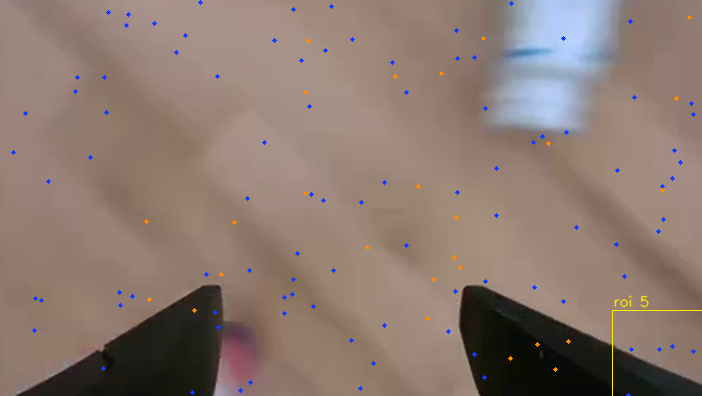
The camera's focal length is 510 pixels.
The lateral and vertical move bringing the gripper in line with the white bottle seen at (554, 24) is 3.6 inches to the right and 2.3 inches up.
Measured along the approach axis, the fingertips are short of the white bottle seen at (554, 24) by 4.8 inches.
